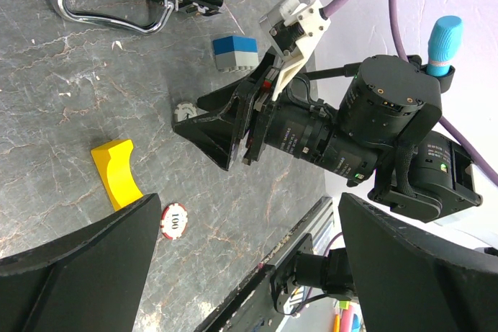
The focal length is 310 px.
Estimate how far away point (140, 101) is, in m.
0.312
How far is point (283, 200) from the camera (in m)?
0.612
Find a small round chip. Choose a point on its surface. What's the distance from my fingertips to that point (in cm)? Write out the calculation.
Where the fingertips would meet: pixel (249, 199), depth ≈ 14.9 cm
Small round chip: pixel (173, 224), depth ≈ 34.5 cm
Ahead = object depth - fingertip depth = 34.5 - 14.9 = 19.6 cm
Right of the fingertips ≈ -8.7 cm
Down from the fingertips ≈ 5.2 cm
Total distance = √(ahead² + right² + down²) = √(19.6² + (-8.7)² + 5.2²) = 22.1 cm
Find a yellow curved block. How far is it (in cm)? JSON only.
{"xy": [111, 155], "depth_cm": 25.7}
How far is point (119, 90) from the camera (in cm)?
29.1
